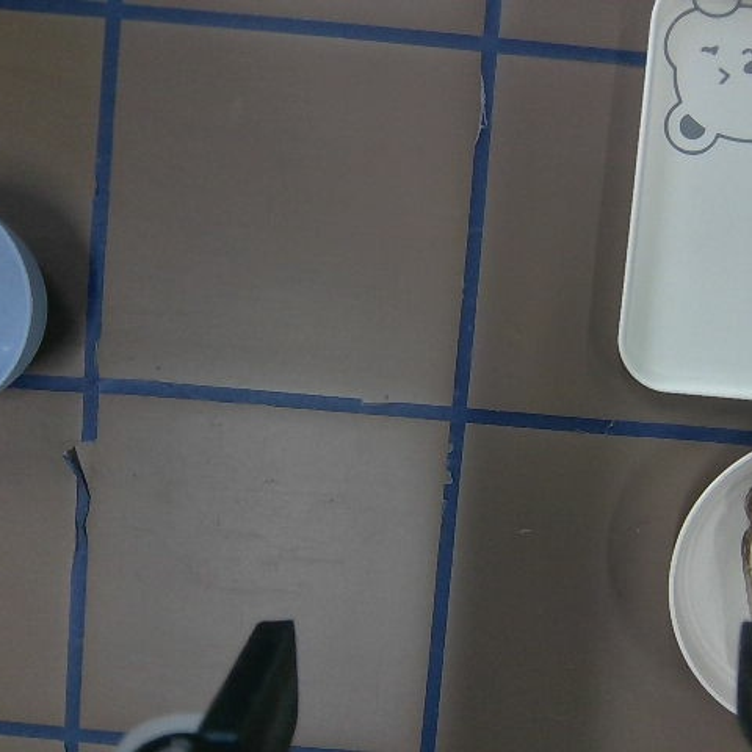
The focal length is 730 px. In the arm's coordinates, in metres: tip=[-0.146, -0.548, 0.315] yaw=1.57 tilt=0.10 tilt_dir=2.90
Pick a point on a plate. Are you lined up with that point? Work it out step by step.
Plate: at (710, 611)
Going straight down, the gripper lands at: (467, 457)
Offset right in the image ≈ 0.159 m
Offset up in the image ≈ -0.105 m
Image right, in the arm's axes = (cos(yaw), sin(yaw)) = (cos(1.57), sin(1.57)) = (0.001, 1.000)
Image up, in the arm's axes = (-sin(yaw), cos(yaw)) = (-1.000, 0.001)
Move = offset right × image right + offset up × image up = 0.159 × (0.001, 1.000) + (-0.105) × (-1.000, 0.001) = (0.105, 0.159) m
Goal = tip + move = (-0.146, -0.548) + (0.105, 0.159) = (-0.041, -0.389) m
Distance to move = √(0.105² + 0.159²) = 0.191 m
Lined up (within 0.02 m)? 0.191 ≥ 0.02, so no
